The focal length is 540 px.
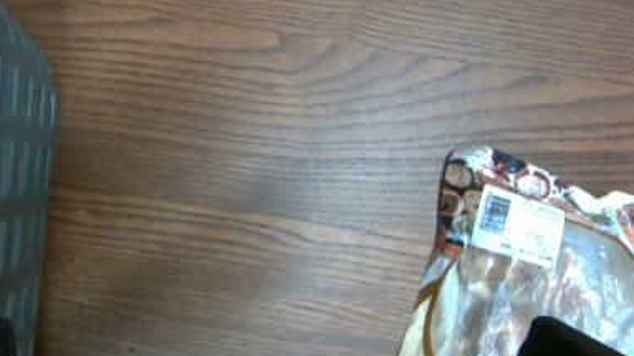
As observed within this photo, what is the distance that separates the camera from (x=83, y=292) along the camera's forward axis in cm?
34.2

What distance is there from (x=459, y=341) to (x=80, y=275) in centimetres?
24.6

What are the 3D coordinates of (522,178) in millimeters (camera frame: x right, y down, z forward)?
(130, -1, 357)

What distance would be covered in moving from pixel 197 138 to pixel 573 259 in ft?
0.800

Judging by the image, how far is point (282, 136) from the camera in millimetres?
360

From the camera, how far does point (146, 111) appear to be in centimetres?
34.8

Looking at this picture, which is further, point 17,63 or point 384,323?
point 384,323

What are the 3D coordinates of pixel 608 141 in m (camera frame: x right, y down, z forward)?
(0.200, -0.026, 0.390)

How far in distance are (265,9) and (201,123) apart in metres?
0.089

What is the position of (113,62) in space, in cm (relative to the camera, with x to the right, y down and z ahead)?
(-13.7, -7.8, 34.5)

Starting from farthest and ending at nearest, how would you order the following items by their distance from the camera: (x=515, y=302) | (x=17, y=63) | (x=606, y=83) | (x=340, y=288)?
(x=606, y=83)
(x=340, y=288)
(x=515, y=302)
(x=17, y=63)

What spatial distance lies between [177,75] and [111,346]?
184 mm

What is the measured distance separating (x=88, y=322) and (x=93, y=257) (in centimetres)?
4.2

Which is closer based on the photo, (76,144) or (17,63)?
(17,63)

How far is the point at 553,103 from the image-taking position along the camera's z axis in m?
0.385

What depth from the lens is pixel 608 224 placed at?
0.346 metres

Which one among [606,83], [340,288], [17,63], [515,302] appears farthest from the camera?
[606,83]

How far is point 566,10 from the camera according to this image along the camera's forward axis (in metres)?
0.387

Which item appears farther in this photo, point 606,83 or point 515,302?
point 606,83

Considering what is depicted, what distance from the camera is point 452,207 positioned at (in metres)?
0.362

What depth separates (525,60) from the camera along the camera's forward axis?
38.3cm

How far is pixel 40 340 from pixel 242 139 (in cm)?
18.6

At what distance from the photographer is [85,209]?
0.342 m
